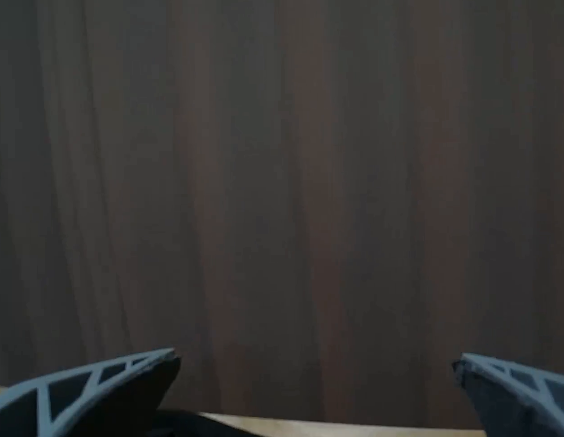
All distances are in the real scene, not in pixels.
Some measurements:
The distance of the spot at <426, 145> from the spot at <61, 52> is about 846 mm.
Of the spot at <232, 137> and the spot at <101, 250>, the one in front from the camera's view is the spot at <232, 137>.
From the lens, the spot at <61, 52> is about 999 mm away.
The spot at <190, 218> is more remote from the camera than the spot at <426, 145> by 201 mm.
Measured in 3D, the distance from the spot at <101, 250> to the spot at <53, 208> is 166 mm.
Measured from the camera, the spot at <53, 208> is 1071 mm away.
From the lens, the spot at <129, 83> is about 958 mm away.
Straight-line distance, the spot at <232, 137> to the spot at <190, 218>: 203 mm.
